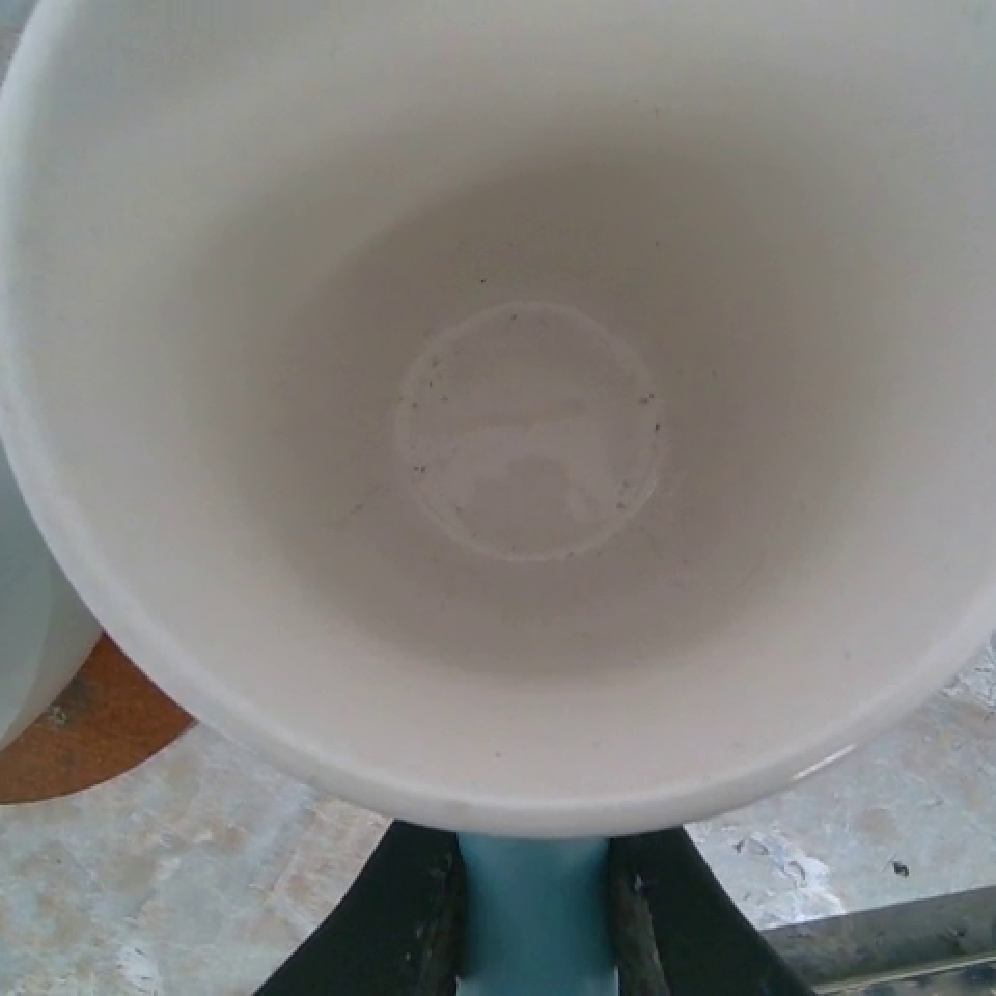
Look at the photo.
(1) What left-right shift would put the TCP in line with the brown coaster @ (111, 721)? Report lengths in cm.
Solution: left by 8.0 centimeters
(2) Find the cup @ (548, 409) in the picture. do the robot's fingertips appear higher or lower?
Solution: lower
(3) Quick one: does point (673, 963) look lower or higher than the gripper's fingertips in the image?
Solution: lower
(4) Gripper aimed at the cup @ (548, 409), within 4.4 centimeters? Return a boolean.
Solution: true
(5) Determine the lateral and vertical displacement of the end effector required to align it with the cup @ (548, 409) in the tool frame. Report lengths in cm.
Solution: right by 0.3 centimeters, up by 2.2 centimeters
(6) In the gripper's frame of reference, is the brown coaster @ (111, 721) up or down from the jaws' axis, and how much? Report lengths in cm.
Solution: down by 3.6 centimeters
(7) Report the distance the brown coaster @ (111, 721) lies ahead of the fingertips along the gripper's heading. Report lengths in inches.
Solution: ~1.9 inches
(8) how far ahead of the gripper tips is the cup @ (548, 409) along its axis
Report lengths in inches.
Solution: ~2.6 inches
